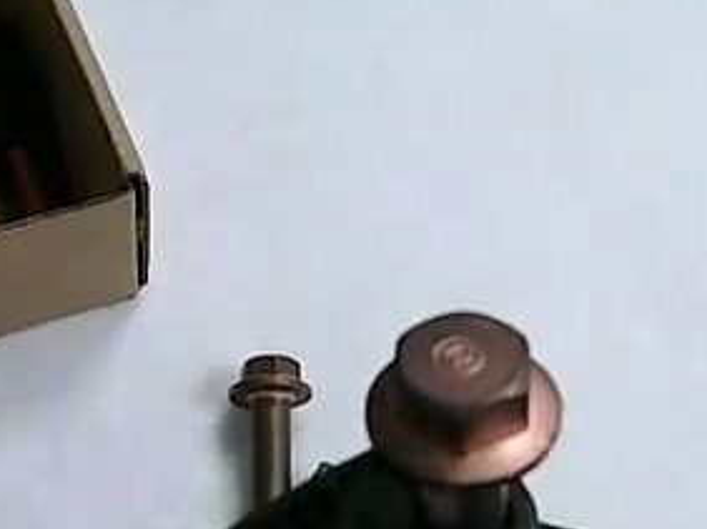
(1) How far off is the box at (x=46, y=116) from whoever took this picture?
Solution: About 31.5 centimeters.
(2) For the log: distance between the surface at (x=106, y=199) and the copper-headed bolt at (x=462, y=397)?
Solution: About 17.1 centimeters.
(3) When you look at this picture and think about how far things are from the camera, which would you say is nearer, the copper-headed bolt at (x=462, y=397) or the loose bolt at (x=267, y=417)?
Solution: The copper-headed bolt.
(4) Estimate the distance that separates the loose bolt at (x=267, y=417) and the surface at (x=658, y=379).
Solution: About 11.5 centimeters.
(5) Distance from the surface at (x=224, y=11) to the box at (x=46, y=116)?
Solution: About 7.3 centimeters.
(6) What depth would a depth sensor at the camera report for the surface at (x=224, y=11)?
Solution: About 36.1 centimeters.
